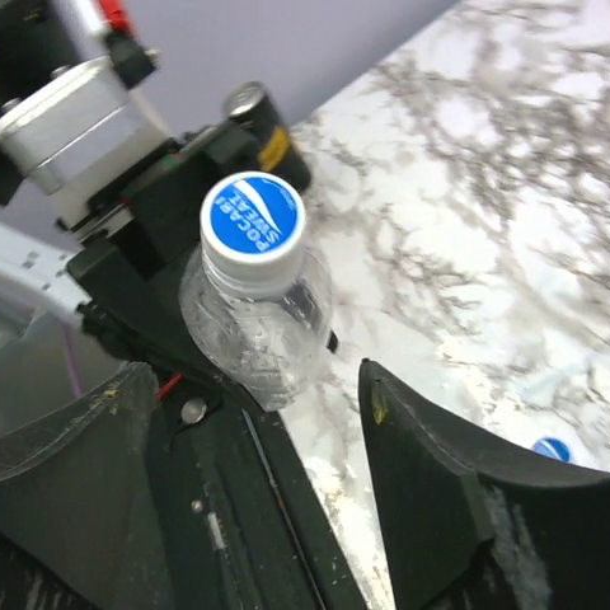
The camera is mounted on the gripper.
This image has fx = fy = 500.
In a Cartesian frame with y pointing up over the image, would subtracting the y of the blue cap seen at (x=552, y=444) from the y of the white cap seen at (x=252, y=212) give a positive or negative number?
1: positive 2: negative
1

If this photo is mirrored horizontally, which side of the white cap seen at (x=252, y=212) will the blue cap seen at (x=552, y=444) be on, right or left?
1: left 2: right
1

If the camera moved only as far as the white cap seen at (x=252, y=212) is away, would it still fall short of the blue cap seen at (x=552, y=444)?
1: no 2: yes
2

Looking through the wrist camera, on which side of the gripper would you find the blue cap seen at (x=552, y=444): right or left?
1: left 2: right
2

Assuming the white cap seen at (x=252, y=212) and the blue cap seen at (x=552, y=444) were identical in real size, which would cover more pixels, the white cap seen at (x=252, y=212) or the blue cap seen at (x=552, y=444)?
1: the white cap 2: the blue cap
1

